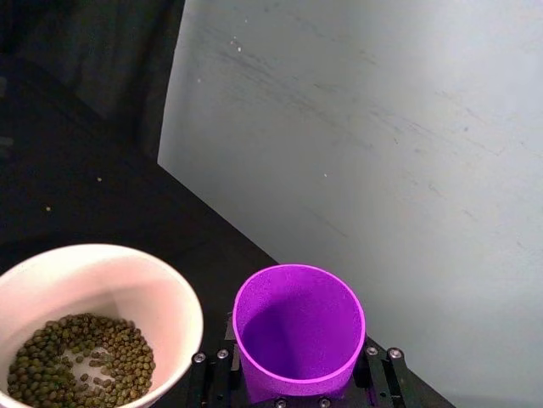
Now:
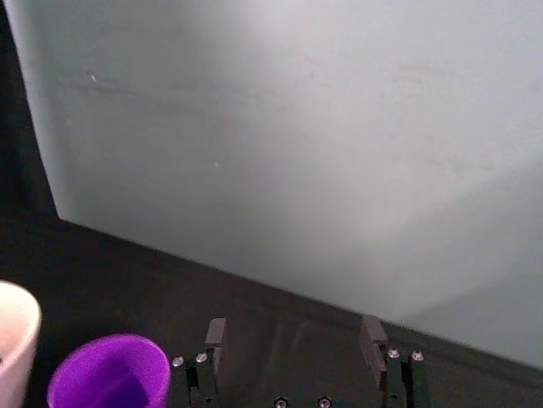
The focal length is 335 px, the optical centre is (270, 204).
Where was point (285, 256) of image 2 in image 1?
[355, 286]
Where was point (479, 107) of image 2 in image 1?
out of view
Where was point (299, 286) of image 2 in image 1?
hidden
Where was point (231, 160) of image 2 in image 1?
[342, 177]
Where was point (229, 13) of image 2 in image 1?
[405, 36]
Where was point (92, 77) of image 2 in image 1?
[239, 49]
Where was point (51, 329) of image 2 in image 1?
hidden
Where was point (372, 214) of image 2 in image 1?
[467, 287]
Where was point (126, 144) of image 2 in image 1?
[244, 122]
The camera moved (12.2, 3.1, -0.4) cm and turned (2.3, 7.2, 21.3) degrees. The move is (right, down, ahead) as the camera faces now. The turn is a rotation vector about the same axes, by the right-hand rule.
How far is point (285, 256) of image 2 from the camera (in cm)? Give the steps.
Same point in image 1: (355, 286)
Lens distortion: small
With the camera's turn undone = (355, 286) rotated by (-2.3, -7.2, -21.3) degrees = (338, 269)
Parallax in x = 338 - 285 = 53 px
Pixels from centre = 338 - 270 = 68 px
Depth = (focal length * move right - pixels from centre * move ahead) / parallax = (335 * 12.2 - 68 * (-0.4)) / 53 = (4087 - (-27.2)) / 53 = 4114.2 / 53 = 77.6 cm
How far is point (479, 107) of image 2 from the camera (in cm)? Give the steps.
Same point in image 1: out of view, so can't triangulate
Depth ≈ 54.3 cm
